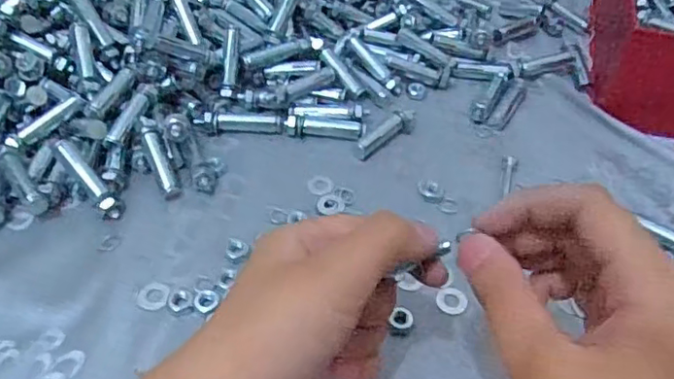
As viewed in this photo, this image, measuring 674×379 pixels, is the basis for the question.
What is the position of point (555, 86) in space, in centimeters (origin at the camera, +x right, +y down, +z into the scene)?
(16.2, -7.6, 44.7)

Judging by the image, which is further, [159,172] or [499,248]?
[159,172]

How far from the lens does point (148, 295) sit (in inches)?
12.31

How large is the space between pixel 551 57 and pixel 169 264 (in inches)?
12.98

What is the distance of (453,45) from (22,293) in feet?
1.123

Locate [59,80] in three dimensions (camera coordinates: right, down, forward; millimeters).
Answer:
(-177, -70, 384)

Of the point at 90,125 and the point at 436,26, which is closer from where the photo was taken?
the point at 90,125

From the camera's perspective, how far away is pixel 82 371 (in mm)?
283

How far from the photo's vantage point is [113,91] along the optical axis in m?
0.384

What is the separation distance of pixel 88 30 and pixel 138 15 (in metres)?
0.037

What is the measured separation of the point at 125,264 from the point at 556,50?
0.362m

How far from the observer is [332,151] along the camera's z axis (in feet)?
1.293

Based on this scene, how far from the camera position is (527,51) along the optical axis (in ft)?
1.584

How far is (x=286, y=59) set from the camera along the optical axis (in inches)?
17.27

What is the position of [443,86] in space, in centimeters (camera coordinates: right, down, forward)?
(7.9, -7.6, 44.7)

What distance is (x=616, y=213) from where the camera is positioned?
191 mm

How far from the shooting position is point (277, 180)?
0.374 metres

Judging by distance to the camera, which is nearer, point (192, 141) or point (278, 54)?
point (192, 141)

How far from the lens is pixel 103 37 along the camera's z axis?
400 mm

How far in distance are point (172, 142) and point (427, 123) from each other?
0.566 feet

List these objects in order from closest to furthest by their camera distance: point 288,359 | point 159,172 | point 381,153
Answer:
point 288,359
point 159,172
point 381,153

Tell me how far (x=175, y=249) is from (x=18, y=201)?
9.5 centimetres

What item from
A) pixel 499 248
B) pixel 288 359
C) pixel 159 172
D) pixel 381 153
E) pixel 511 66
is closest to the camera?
pixel 288 359
